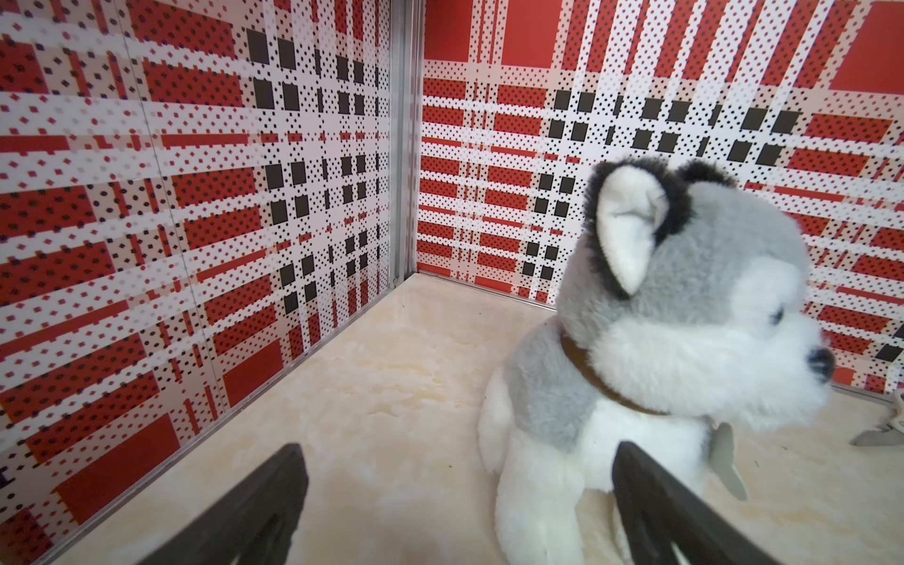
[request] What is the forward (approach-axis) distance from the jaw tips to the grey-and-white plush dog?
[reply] 4.5 cm.
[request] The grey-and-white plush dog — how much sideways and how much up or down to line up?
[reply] 9.3 cm right; 0.8 cm up.
